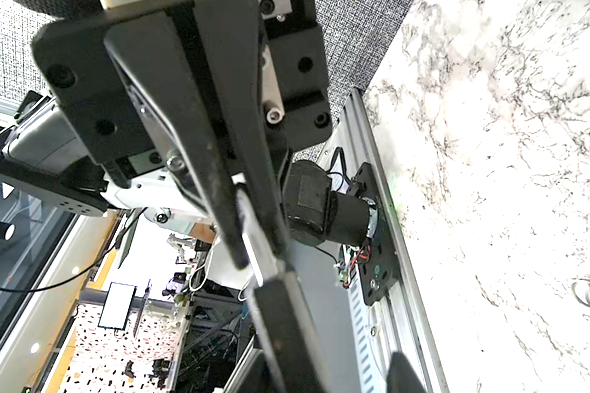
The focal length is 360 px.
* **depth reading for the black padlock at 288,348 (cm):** 7.3
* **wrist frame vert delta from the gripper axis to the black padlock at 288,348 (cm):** 2.4 up
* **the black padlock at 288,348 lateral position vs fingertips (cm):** 0.9 left
